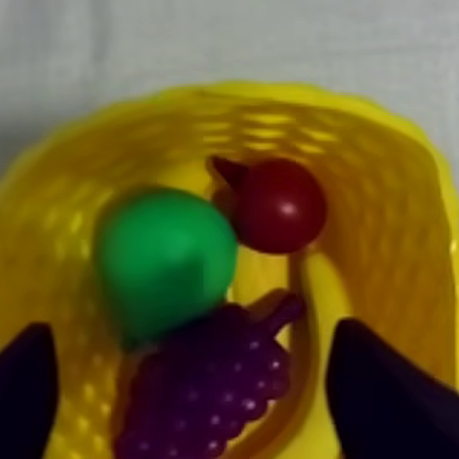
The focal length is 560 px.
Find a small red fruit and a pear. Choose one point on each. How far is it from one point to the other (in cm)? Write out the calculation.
Small red fruit: at (276, 205), depth ≈ 27.5 cm
Pear: at (162, 260), depth ≈ 26.3 cm
Offset in the image plane ≈ 6.2 cm
Depth offset = 27.5 − 26.3 = 1.2 cm
Straight-line distance = √(offset in the image plane² + depth offset²) = √(6.2² + 1.2²) = 6.3 cm
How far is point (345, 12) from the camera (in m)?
0.31
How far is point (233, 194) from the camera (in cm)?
29.5
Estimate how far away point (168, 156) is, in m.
0.28
